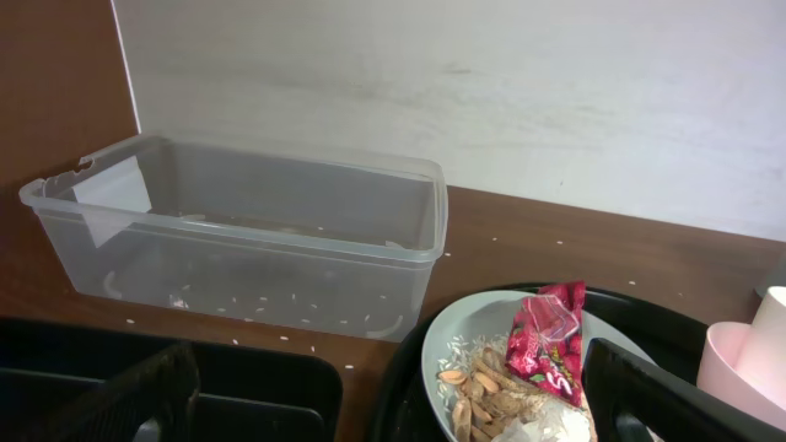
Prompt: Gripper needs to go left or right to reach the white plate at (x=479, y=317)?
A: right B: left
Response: A

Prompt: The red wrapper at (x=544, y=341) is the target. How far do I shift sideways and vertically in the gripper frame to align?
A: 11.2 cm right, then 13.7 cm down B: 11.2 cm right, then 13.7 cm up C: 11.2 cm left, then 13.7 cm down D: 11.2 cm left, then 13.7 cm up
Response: A

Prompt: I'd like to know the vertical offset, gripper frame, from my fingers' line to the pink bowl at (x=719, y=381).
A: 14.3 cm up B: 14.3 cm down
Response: B

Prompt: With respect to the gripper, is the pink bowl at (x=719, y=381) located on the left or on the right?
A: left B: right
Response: B

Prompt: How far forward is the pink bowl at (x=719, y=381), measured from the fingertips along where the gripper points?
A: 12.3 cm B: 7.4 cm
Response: A

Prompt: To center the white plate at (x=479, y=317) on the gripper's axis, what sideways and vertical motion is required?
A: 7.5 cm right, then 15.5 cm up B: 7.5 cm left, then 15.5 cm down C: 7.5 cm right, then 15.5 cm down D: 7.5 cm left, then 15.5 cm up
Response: C

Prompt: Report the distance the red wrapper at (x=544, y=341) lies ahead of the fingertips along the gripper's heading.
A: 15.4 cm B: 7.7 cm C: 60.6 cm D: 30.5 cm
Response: A

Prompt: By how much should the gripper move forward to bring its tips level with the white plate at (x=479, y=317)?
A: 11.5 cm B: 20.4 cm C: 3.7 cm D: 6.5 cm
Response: B

